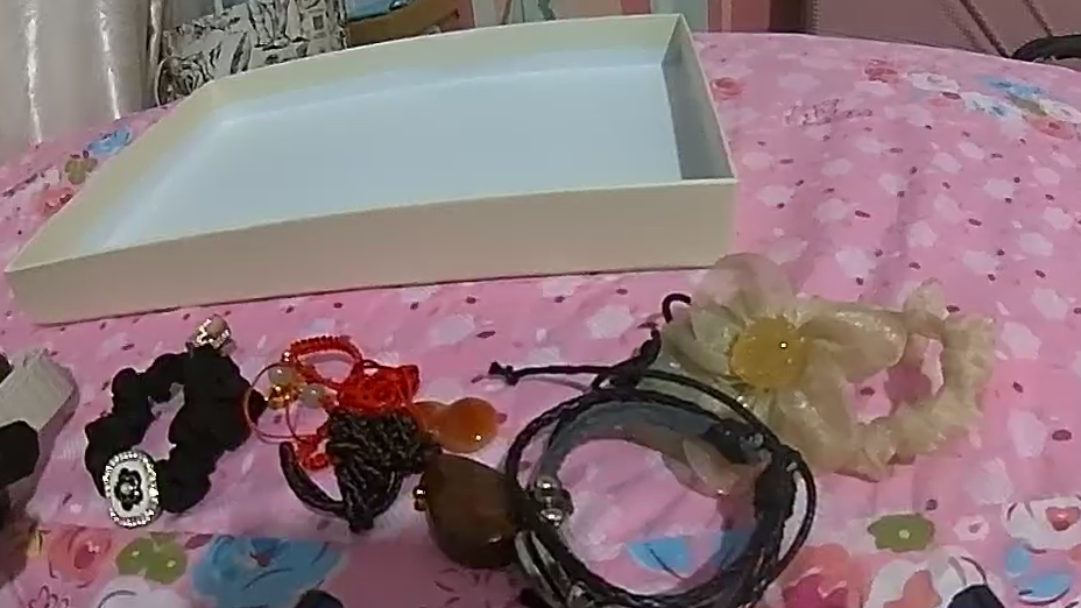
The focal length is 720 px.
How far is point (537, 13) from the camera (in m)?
1.030
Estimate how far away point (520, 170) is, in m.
0.314
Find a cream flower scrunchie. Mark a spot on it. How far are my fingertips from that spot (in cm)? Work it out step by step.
Where the fingertips would meet: pixel (649, 580), depth ≈ 12.9 cm
Cream flower scrunchie: pixel (828, 363), depth ≈ 17.3 cm
Ahead = object depth − fingertip depth = 17.3 − 12.9 = 4.4 cm
Right of the fingertips ≈ 4.4 cm
Down from the fingertips ≈ -4.1 cm
Straight-line distance = √(ahead² + right² + down²) = √(4.4² + 4.4² + (-4.1)²) = 7.5 cm
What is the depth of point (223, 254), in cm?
23.1
